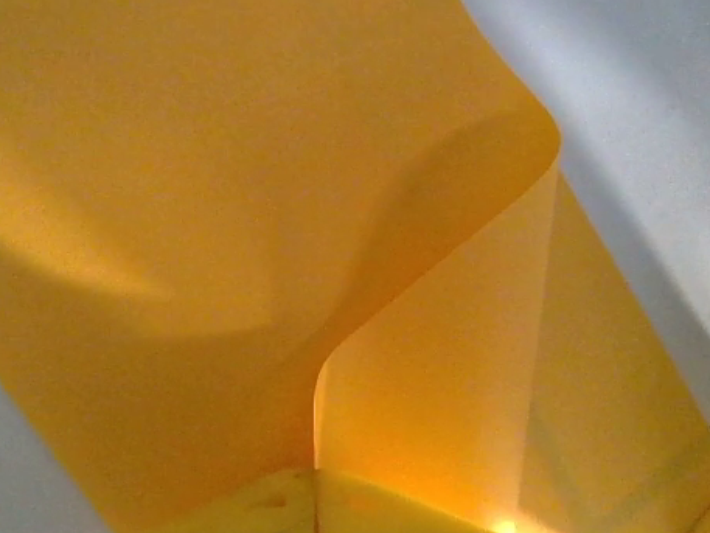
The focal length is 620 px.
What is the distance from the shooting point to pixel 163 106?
93 millimetres

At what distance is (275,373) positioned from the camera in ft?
0.32

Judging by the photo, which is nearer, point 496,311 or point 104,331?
point 104,331

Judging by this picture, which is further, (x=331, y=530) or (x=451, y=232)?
(x=451, y=232)

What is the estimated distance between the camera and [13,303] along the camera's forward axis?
0.08 metres

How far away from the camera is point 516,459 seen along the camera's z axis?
0.365 feet

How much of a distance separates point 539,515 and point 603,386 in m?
0.03

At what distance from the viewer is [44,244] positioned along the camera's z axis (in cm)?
8.6

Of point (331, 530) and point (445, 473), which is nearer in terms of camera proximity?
point (331, 530)

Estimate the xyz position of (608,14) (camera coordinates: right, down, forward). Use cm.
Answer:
(4.9, -4.9, 12.4)

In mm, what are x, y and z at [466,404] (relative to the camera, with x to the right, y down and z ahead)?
(19, 24, 108)

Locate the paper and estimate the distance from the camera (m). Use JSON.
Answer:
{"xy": [193, 165], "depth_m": 0.094}

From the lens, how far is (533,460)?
0.369 feet

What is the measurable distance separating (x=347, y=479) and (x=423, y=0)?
0.266 feet

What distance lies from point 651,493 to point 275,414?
7.6cm

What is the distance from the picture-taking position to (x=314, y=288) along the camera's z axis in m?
0.10

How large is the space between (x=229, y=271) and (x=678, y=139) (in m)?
0.09

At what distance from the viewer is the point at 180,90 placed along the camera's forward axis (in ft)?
0.31
